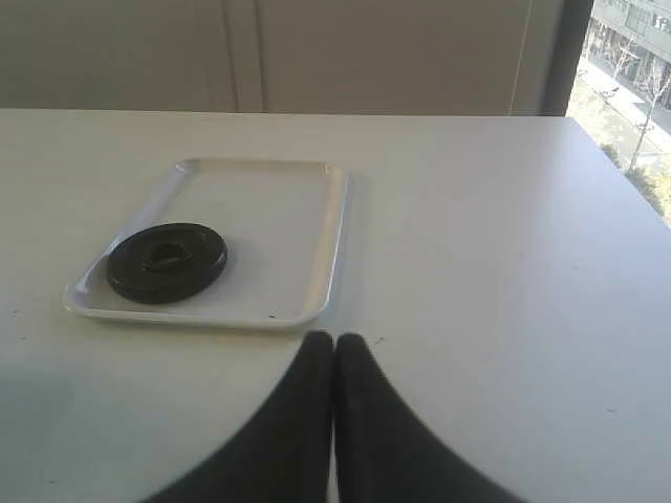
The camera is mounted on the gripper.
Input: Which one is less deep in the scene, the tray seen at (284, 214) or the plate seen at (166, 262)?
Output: the plate
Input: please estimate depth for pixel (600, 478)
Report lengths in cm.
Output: about 25.8 centimetres
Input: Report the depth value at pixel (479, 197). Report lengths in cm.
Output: about 49.6 centimetres
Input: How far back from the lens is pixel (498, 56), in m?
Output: about 0.766 metres
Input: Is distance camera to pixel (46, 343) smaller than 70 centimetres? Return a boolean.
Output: true
